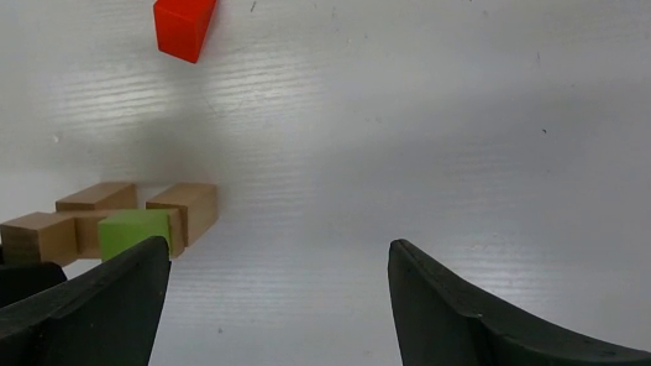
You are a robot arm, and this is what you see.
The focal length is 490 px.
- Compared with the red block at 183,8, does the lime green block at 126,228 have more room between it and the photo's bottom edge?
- No.
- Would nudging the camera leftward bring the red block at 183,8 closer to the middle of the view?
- Yes.
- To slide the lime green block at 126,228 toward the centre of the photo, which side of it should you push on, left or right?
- Left.
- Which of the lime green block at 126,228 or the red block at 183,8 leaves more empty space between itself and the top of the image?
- The lime green block.
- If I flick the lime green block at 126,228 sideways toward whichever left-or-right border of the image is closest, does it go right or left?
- Left.
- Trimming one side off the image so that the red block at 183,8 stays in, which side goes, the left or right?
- Right.
